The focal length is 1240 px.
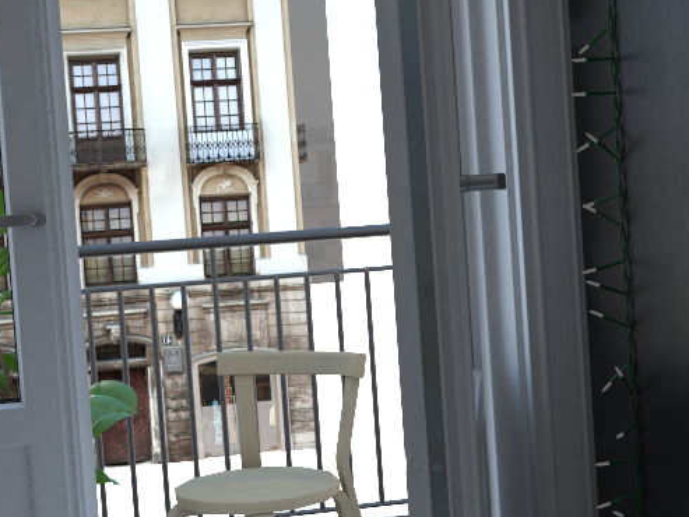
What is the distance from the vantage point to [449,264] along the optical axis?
1269 millimetres

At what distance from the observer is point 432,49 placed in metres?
1.27

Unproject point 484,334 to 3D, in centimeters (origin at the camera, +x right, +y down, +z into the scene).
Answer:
(21, 11, 187)

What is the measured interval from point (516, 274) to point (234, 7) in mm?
23050

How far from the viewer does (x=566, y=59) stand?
5.65ft

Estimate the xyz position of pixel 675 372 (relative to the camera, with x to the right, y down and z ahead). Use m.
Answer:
(0.39, 0.13, 1.48)

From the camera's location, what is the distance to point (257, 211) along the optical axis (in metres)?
24.3

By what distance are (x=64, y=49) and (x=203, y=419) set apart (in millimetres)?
7635

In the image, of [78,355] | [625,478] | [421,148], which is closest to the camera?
[421,148]

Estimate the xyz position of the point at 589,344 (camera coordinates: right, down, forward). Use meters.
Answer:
(0.33, 0.12, 1.71)

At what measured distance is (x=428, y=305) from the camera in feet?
4.18

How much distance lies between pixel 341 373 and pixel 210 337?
21300mm

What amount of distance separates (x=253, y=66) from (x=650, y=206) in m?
23.1

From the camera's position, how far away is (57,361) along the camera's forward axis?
173 cm

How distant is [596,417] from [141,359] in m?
22.5

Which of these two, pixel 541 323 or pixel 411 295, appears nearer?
pixel 411 295

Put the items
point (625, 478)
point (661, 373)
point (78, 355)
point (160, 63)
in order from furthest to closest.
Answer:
point (160, 63)
point (78, 355)
point (625, 478)
point (661, 373)

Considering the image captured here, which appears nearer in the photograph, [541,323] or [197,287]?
[541,323]

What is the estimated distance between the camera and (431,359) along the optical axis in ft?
4.19

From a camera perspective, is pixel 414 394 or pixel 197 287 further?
pixel 197 287

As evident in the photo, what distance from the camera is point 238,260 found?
24.4 m

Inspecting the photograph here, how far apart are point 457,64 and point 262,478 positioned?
4.56 feet

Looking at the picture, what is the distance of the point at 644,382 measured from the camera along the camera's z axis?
1559 millimetres
